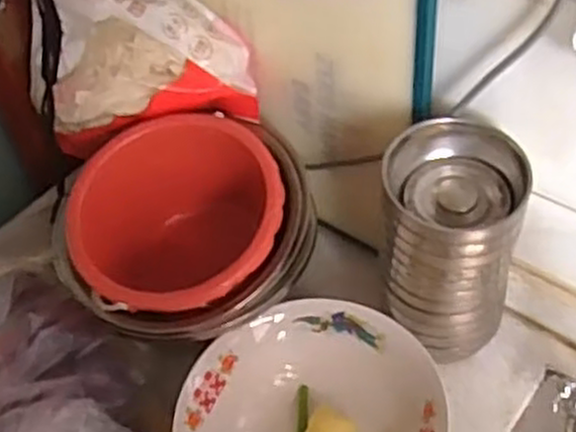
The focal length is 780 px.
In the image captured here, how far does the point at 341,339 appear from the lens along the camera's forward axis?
0.74 m

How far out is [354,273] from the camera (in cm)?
86.3

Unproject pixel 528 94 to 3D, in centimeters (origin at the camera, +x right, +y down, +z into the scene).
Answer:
(19.0, -9.6, 60.2)

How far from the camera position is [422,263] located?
2.158 ft

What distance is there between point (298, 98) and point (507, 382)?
34.4 centimetres

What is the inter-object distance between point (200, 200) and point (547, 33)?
1.341ft

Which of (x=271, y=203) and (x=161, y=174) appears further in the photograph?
(x=161, y=174)

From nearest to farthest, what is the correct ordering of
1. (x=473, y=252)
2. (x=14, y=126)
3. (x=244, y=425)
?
1. (x=473, y=252)
2. (x=244, y=425)
3. (x=14, y=126)

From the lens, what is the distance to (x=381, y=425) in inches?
28.17

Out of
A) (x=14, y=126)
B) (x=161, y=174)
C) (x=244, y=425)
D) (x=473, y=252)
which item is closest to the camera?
(x=473, y=252)

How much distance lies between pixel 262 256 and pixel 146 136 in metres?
0.17

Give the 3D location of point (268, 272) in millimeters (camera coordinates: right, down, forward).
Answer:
(-17, 51, 719)

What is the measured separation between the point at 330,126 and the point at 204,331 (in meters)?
0.23

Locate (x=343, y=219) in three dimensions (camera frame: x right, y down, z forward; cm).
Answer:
(6.0, 0.4, 83.7)

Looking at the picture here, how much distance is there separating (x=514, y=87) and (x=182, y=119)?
0.34 metres

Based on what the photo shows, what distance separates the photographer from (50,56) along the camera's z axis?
770mm

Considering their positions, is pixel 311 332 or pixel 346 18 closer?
pixel 346 18

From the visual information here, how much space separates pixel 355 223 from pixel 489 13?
12.12 inches

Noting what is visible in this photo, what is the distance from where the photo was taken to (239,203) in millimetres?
850

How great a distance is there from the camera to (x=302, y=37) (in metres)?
0.73

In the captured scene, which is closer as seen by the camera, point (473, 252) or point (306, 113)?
point (473, 252)

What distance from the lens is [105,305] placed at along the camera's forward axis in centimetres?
69.8

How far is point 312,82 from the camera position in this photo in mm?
757
